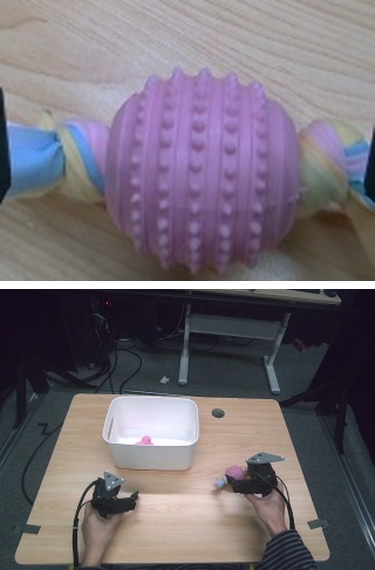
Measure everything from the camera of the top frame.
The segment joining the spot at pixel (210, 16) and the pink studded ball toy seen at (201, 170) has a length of 103 millimetres.
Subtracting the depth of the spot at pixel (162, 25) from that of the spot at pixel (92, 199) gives -53 millimetres.
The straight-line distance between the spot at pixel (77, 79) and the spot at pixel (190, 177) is 85 millimetres.
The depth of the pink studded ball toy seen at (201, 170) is 114 millimetres.
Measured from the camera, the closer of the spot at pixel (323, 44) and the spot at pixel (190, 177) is the spot at pixel (190, 177).
